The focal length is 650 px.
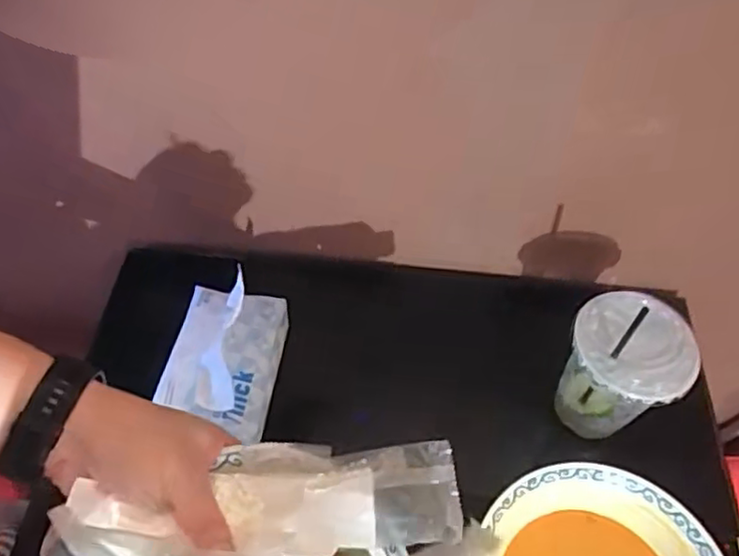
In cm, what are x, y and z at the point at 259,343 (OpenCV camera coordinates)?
(-9.7, 5.7, 57.4)

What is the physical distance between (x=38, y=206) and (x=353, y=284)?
0.34 m

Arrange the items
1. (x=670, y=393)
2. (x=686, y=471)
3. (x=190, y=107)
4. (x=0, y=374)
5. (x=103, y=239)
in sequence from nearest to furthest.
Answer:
1. (x=0, y=374)
2. (x=670, y=393)
3. (x=190, y=107)
4. (x=686, y=471)
5. (x=103, y=239)

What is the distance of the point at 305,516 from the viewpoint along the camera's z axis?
37.2cm

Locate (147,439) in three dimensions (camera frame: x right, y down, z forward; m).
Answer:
(-0.128, 0.093, 0.375)

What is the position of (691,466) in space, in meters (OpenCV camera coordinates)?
(0.304, 0.178, 0.615)

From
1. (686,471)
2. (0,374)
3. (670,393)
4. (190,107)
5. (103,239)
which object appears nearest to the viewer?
(0,374)

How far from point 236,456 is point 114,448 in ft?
0.24

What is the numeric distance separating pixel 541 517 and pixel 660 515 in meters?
0.09

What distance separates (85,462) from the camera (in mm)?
364

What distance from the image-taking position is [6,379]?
0.36 meters

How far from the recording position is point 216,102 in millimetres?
541

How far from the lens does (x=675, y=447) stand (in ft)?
2.02

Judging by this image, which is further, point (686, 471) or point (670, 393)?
point (686, 471)

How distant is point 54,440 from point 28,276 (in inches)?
22.22

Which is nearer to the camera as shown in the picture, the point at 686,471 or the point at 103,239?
the point at 686,471

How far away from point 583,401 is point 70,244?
0.64 m

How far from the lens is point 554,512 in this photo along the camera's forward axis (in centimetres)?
51.0

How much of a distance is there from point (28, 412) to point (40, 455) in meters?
0.03

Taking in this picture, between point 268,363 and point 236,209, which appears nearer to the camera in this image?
point 268,363

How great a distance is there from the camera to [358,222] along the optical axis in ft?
2.14

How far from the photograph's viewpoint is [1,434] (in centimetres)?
35.6

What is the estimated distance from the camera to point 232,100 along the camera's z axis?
0.55 meters
